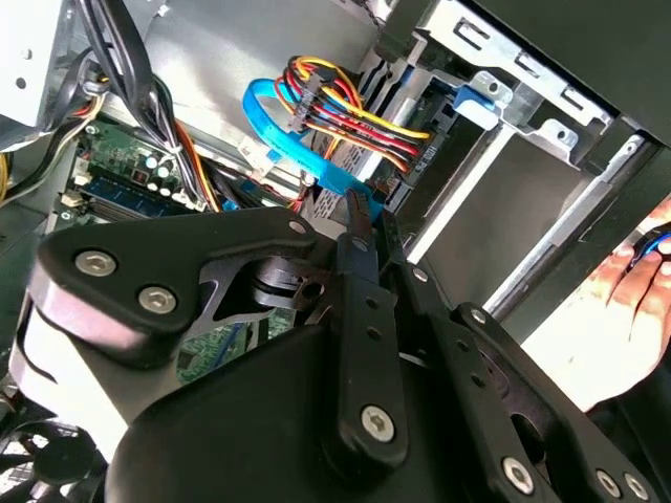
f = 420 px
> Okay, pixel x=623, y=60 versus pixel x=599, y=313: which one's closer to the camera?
Pixel x=623, y=60
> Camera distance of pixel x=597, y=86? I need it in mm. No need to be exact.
About 139mm
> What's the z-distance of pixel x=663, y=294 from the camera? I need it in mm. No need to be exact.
About 347mm
